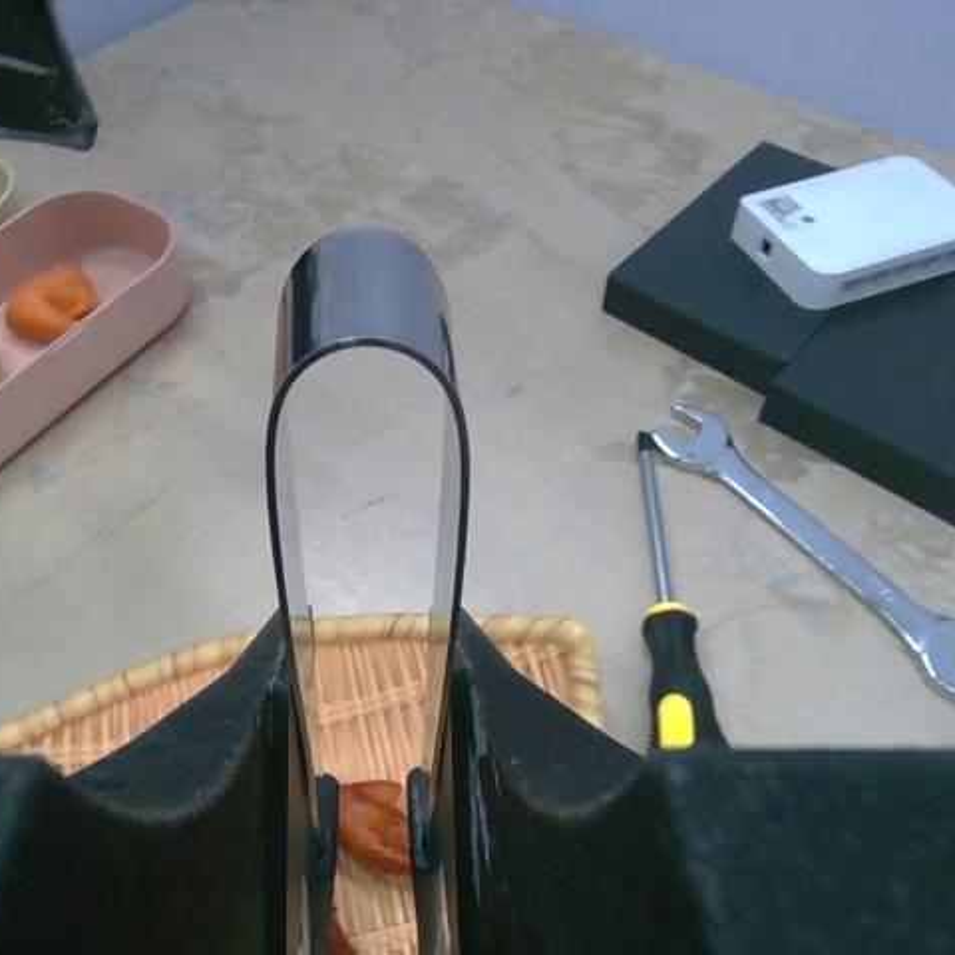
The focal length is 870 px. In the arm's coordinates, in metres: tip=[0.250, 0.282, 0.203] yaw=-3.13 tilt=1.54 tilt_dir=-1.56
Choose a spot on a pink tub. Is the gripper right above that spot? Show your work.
Pink tub: at (96, 229)
Spot straight below the gripper: (416, 924)
Offset right in the picture: about -0.174 m
Offset up in the picture: about 0.361 m
Picture right, in the arm's axes = (cos(yaw), sin(yaw)) = (cos(-3.13), sin(-3.13)) = (-1.000, -0.012)
Picture up, in the arm's axes = (-sin(yaw), cos(yaw)) = (0.012, -1.000)
Move = offset right * picture right + offset up * picture up = -0.174 * (-1.000, -0.012) + 0.361 * (0.012, -1.000) = (0.178, -0.359) m
Goal = tip + move = (0.250, 0.282) + (0.178, -0.359) = (0.428, -0.077) m
Distance to move = sqrt(0.178^2 + (-0.359)^2) = 0.401 m
Lined up (within 0.02 m)? 0.401 >= 0.02, so no
